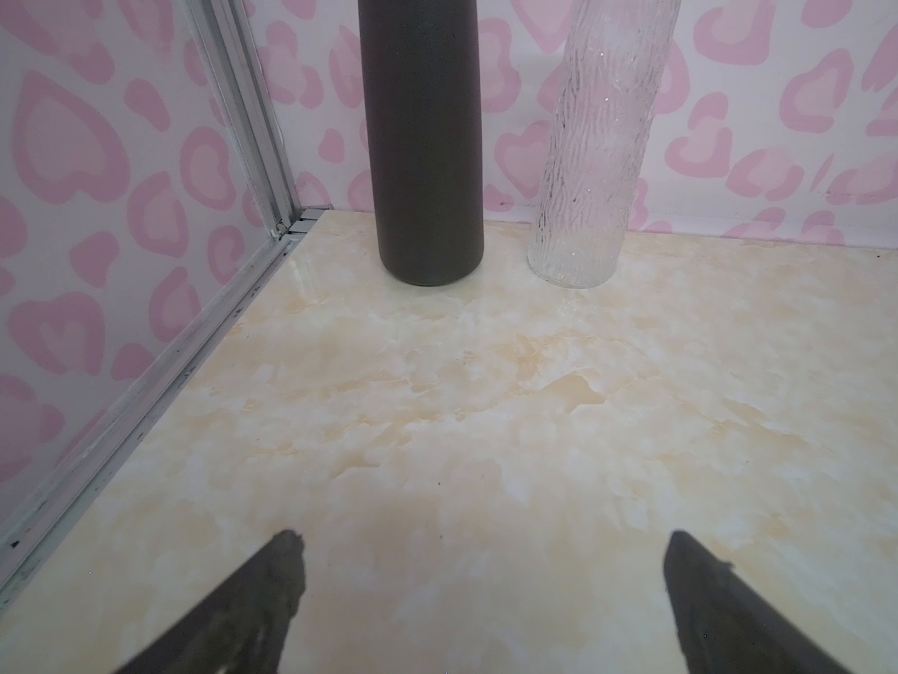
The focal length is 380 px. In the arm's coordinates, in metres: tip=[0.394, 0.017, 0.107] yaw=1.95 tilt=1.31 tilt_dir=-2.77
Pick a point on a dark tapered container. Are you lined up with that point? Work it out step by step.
Dark tapered container: at (420, 36)
Going straight down, the gripper lands at: (468, 652)
Offset right in the picture ≈ -0.034 m
Offset up in the picture ≈ 0.243 m
Picture right, in the arm's axes = (cos(yaw), sin(yaw)) = (cos(1.95), sin(1.95)) = (-0.370, 0.929)
Picture up, in the arm's axes = (-sin(yaw), cos(yaw)) = (-0.929, -0.370)
Move = offset right × picture right + offset up × picture up = -0.034 × (-0.370, 0.929) + 0.243 × (-0.929, -0.370) = (-0.213, -0.121) m
Target = tip + move = (0.394, 0.017) + (-0.213, -0.121) = (0.181, -0.104) m
Length of the move = √((-0.213)² + (-0.121)²) = 0.245 m
Lined up (within 0.02 m)? 0.245 ≥ 0.02, so no
